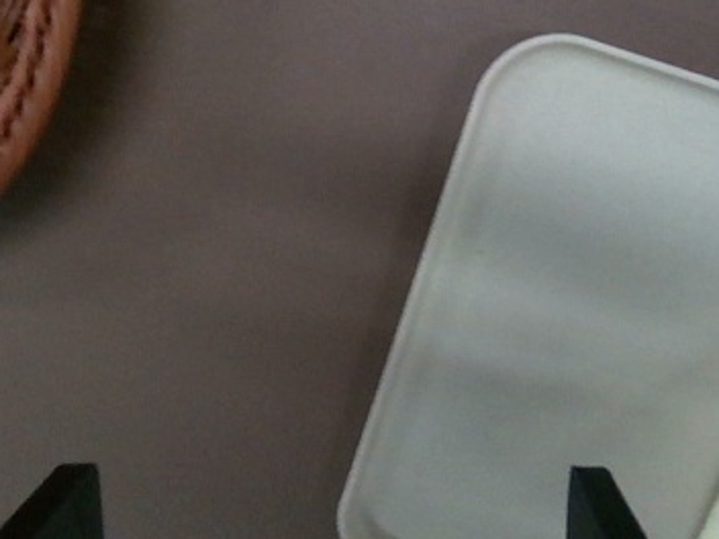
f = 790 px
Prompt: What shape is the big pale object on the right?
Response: A rectangle with rounded corners

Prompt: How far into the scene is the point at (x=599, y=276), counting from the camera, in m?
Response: 0.336

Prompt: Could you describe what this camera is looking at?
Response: A pale, shallow tray or lid lies at an angle on a plain brownish-grey surface, filling much of the right side. Part of an orange-brown woven item, perhaps a basket, peeks in at the top left. Two dark gripper tips show along the bottom edge.

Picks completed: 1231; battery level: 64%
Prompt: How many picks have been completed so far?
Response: So far, 1231 picks have been completed.

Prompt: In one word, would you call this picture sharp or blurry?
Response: Blurry

